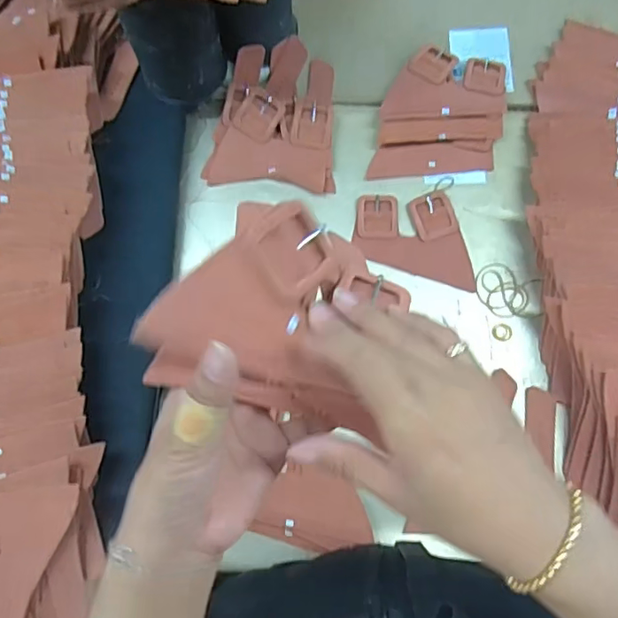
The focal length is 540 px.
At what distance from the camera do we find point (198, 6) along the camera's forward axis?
0.509m

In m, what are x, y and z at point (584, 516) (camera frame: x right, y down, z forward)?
(0.128, 0.097, 0.250)

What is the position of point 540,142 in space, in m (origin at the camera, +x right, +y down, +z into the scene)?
(0.260, -0.187, 0.602)

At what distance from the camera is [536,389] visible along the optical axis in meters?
0.572

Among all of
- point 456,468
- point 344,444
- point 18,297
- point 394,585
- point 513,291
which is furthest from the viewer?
point 513,291

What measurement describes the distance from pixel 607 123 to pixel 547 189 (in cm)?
10.1

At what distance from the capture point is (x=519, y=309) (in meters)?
0.593

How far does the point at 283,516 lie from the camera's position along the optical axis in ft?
1.796

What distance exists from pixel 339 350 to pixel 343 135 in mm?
454

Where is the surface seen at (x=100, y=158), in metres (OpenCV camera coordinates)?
(-0.231, -0.167, 0.594)

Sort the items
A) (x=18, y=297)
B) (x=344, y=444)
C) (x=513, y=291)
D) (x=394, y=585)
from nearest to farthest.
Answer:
(x=344, y=444) < (x=394, y=585) < (x=18, y=297) < (x=513, y=291)

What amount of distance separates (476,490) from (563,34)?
61.4 cm

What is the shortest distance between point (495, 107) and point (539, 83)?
66 millimetres

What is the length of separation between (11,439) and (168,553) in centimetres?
32.6

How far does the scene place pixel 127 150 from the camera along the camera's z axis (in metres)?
0.606

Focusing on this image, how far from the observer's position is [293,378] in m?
0.284

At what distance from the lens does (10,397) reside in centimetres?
51.4

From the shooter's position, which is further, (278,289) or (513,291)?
(513,291)

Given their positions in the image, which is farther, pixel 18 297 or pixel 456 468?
pixel 18 297

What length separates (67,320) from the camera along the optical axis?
0.522m

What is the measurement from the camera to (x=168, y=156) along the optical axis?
0.623 metres

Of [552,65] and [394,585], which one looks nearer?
[394,585]

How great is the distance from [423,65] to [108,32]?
0.360 meters
